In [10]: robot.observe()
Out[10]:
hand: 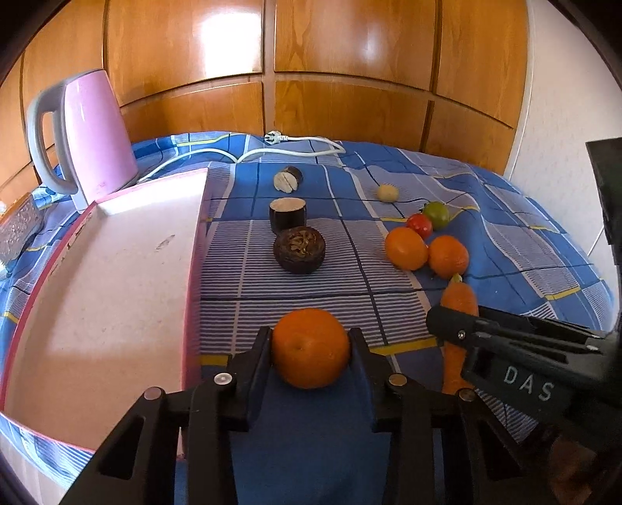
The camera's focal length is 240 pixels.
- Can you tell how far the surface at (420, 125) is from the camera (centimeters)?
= 46.5
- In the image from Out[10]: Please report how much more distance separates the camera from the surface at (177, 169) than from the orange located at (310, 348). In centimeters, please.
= 22.7
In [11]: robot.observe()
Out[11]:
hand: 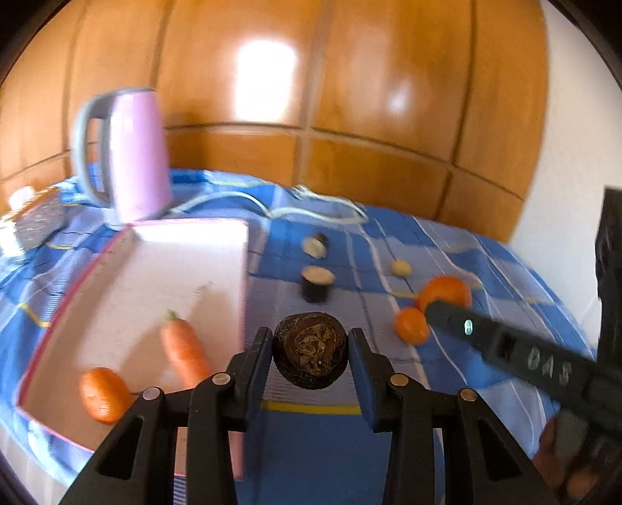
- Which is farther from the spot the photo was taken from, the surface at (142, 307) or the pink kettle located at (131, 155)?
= pink kettle located at (131, 155)
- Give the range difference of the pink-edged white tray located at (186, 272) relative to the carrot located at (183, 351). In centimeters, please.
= 11.1
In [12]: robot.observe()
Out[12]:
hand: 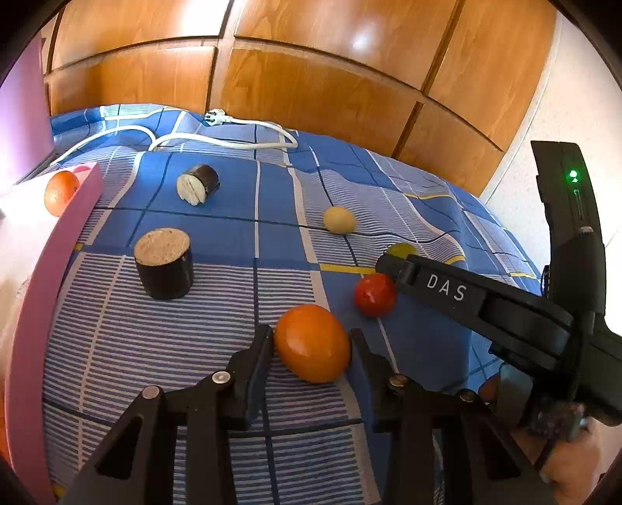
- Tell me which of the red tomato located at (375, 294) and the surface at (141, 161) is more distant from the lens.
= surface at (141, 161)
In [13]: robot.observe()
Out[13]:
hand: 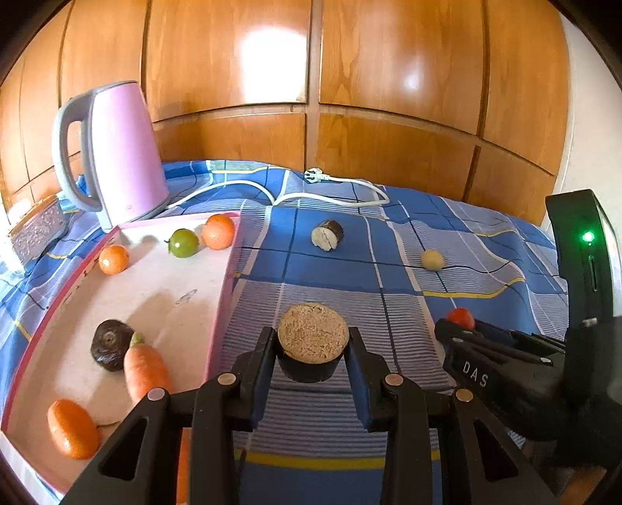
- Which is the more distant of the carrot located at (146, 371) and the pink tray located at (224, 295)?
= pink tray
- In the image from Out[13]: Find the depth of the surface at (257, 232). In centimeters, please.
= 28.7
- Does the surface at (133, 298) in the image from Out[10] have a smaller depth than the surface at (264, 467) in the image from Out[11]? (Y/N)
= N.
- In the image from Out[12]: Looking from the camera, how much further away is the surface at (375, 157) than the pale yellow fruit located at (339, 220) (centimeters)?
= 19.3
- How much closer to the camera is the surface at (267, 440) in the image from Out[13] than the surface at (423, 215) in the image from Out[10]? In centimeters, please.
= 11.5
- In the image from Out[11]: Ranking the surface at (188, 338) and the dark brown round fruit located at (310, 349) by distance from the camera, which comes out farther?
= surface at (188, 338)
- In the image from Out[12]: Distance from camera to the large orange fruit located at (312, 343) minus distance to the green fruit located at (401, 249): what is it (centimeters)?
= -7.6
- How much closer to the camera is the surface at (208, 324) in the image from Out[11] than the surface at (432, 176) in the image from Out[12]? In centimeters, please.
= 23.5
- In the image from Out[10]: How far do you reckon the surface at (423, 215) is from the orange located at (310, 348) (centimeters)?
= 19.3
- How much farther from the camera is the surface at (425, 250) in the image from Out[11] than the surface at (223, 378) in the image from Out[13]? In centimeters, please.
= 34.0
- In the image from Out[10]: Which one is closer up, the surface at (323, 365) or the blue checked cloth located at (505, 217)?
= surface at (323, 365)
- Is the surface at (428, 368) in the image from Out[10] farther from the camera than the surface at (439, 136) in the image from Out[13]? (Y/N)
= N.
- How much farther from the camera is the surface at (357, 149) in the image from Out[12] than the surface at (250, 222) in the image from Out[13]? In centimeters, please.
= 7.8
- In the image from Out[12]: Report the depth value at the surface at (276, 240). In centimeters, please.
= 17.8
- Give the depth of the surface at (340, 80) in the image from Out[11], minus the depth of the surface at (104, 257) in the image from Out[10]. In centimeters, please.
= 21.0
